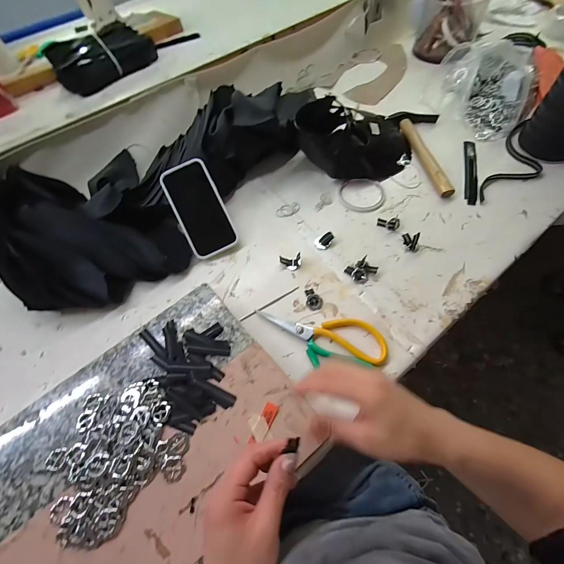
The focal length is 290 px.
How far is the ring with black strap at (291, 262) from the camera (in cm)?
47.4
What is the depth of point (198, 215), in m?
0.495
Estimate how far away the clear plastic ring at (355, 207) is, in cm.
54.3
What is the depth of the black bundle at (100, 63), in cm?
63.1
